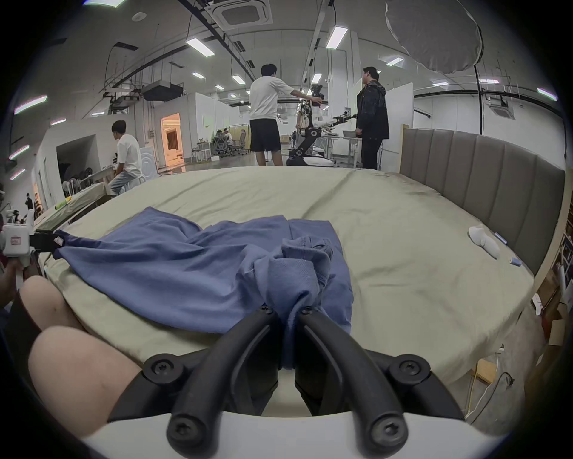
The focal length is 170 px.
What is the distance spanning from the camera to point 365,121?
1.514 meters

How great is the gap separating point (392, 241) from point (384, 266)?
0.088 meters

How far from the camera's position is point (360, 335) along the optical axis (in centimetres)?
14.4

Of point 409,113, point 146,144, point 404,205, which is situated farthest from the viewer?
point 146,144

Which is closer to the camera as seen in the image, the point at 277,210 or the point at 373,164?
the point at 277,210

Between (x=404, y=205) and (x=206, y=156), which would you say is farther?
(x=206, y=156)

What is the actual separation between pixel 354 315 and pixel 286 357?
0.375 feet

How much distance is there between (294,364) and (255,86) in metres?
2.543

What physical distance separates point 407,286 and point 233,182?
2.253 feet

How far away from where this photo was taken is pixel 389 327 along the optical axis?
0.145 meters

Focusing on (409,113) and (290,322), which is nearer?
(290,322)

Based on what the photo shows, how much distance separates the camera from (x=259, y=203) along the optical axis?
45.8 centimetres

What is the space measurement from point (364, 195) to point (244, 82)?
836.9 cm

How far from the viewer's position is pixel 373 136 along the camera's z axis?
5.273 ft

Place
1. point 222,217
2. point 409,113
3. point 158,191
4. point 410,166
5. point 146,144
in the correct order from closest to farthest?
point 222,217, point 158,191, point 410,166, point 409,113, point 146,144

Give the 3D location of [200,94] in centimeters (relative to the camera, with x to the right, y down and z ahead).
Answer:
(-362.0, -571.6, 509.2)

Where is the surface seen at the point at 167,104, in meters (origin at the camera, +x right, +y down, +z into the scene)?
(-5.245, -5.530, 4.859)

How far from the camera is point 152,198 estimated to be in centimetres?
56.9

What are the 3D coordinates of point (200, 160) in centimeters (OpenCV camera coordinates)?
(-340.7, -273.0, 583.2)

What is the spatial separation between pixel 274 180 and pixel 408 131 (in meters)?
0.999

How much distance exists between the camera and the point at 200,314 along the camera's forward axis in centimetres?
13.6

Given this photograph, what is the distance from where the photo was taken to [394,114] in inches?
83.80

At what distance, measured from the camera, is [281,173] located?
82.8 cm
